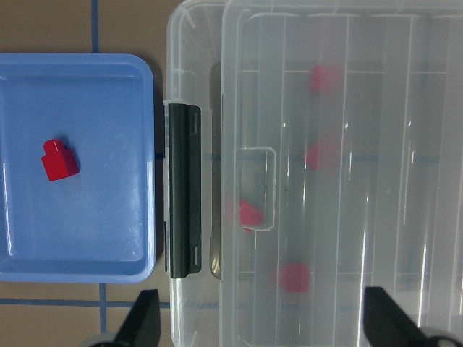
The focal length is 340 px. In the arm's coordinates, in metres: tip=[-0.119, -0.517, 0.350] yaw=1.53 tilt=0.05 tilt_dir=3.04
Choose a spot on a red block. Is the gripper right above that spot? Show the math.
Red block: at (58, 162)
Going straight down, the gripper lands at: (243, 197)
Gap right in the picture: about -0.264 m
Gap up in the picture: about 0.059 m
Picture right, in the arm's axes = (cos(yaw), sin(yaw)) = (cos(1.53), sin(1.53)) = (0.041, 0.999)
Picture up, in the arm's axes = (-sin(yaw), cos(yaw)) = (-0.999, 0.041)
Move = gap right * picture right + gap up * picture up = -0.264 * (0.041, 0.999) + 0.059 * (-0.999, 0.041) = (-0.070, -0.261) m
Goal = tip + move = (-0.119, -0.517) + (-0.070, -0.261) = (-0.189, -0.778) m
Distance to move = sqrt((-0.070)^2 + (-0.261)^2) = 0.270 m
Lined up (within 0.02 m)? 0.270 >= 0.02, so no
